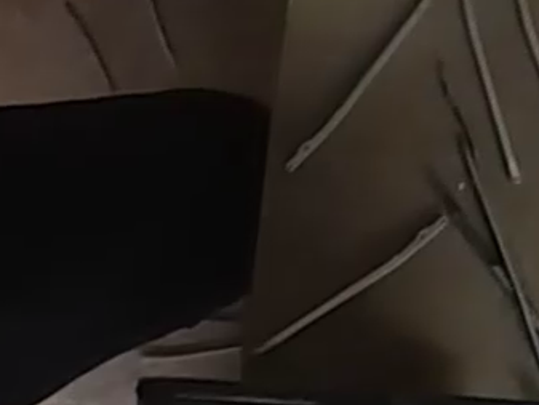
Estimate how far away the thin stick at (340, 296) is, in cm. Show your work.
Endpoints: (258, 357), (448, 220)
Physical size ≈ 10.2 cm
Size in the image = √((448 − 258)² + (357 − 220)²) = 234 px
Focal length ≈ 1050 px
Distance from the camera = focal length × physical size ÷ size in the image = 1050 × 10.2 ÷ 234 = 45.8 cm
